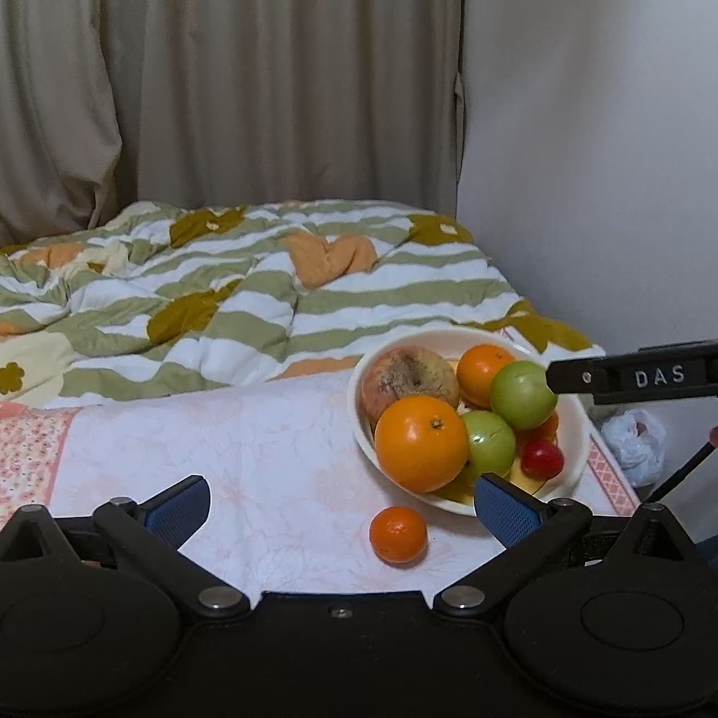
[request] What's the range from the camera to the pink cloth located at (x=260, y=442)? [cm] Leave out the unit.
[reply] 32.1
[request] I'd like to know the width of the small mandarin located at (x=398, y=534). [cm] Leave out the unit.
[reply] 3.6
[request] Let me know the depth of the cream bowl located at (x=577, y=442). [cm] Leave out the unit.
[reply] 29.0
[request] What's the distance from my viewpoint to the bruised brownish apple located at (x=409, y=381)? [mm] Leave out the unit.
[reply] 284
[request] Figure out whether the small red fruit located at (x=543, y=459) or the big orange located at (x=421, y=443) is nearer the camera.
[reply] big orange
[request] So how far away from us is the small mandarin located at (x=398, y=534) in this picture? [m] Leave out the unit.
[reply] 0.237
